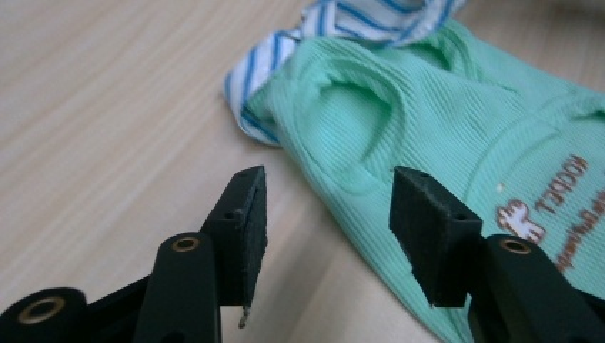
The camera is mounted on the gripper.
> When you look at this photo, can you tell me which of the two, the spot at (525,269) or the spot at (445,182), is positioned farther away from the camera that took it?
spot at (445,182)
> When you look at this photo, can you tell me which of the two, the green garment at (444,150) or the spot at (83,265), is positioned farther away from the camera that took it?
green garment at (444,150)
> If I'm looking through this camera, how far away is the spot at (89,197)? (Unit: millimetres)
152
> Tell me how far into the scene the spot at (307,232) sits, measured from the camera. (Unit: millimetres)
149
